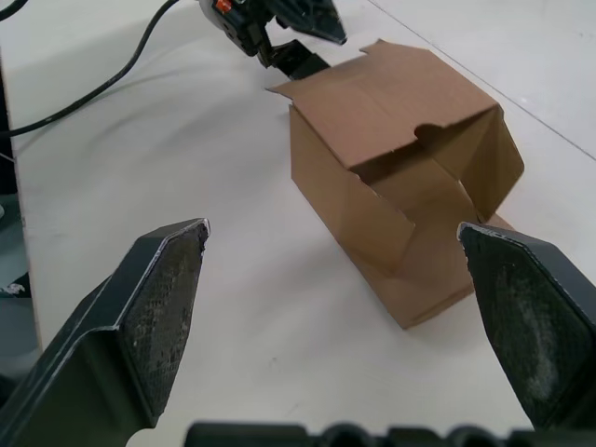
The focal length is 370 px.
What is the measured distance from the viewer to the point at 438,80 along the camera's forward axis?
21.9cm

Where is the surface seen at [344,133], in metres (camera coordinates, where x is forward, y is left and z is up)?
(0.197, -0.025, 0.047)

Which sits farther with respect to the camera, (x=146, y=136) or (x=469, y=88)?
(x=146, y=136)

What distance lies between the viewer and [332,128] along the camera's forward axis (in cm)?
20.0

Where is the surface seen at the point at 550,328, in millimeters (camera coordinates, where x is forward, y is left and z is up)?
(65, -46, -19)

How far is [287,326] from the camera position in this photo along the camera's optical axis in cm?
20.9

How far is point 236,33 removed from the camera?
251 millimetres

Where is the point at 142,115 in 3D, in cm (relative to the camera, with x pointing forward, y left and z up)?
(30.9, 13.4, 9.1)

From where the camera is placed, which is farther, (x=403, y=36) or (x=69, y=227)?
(x=403, y=36)

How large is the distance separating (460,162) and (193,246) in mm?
208

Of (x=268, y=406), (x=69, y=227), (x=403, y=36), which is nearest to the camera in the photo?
(x=268, y=406)

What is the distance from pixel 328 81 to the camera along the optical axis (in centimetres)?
22.3

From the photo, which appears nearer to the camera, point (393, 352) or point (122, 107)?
point (393, 352)

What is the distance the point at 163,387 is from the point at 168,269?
23 millimetres

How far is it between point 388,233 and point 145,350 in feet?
0.48

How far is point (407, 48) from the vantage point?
24.1 centimetres

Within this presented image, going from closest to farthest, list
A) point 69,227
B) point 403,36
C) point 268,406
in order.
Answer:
point 268,406
point 69,227
point 403,36

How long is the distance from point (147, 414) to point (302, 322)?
0.482 feet

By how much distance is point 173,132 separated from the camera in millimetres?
295

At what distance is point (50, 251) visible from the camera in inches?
9.87

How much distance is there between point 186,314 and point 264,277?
0.465 ft

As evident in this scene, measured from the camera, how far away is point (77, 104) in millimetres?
314

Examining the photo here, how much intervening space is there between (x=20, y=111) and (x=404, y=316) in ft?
1.19
